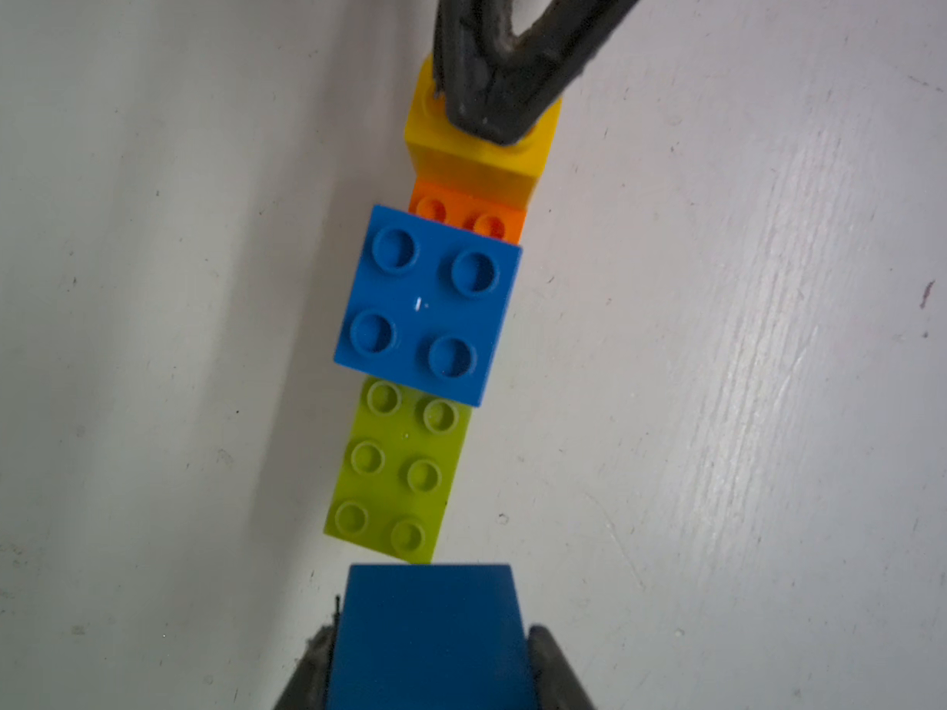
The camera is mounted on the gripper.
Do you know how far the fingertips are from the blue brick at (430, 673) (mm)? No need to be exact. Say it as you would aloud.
eighteen millimetres
